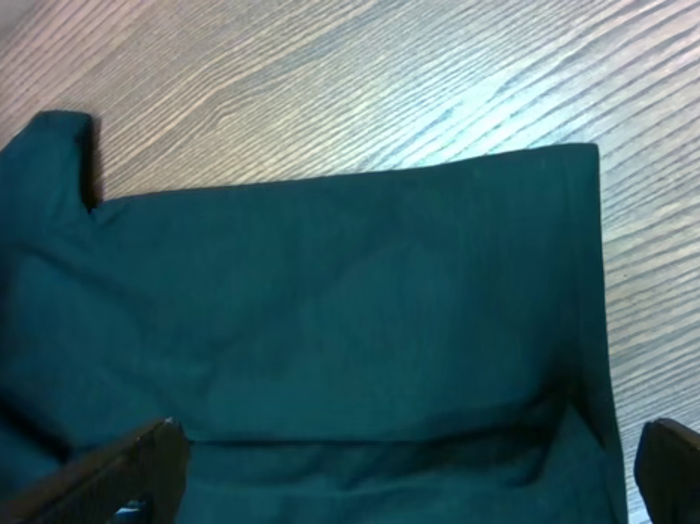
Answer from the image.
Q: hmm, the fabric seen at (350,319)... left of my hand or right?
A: left
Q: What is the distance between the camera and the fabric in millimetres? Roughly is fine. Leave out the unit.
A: 339
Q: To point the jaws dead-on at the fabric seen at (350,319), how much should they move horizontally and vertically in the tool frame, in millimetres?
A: left 44, then down 104
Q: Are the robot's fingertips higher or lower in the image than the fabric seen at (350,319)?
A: lower
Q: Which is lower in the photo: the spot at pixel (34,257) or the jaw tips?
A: the jaw tips
